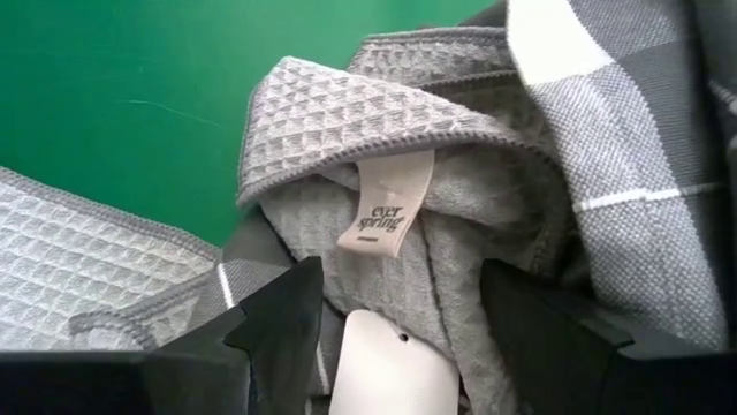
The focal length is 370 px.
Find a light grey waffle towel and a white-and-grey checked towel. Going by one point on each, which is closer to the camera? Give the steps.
Light grey waffle towel: at (438, 231), depth ≈ 11.0 cm
White-and-grey checked towel: at (623, 137), depth ≈ 7.2 cm
Depths: 7.2 < 11.0
Answer: white-and-grey checked towel
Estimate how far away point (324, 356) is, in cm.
11.6
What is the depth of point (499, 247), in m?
0.11
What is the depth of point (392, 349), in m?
0.11
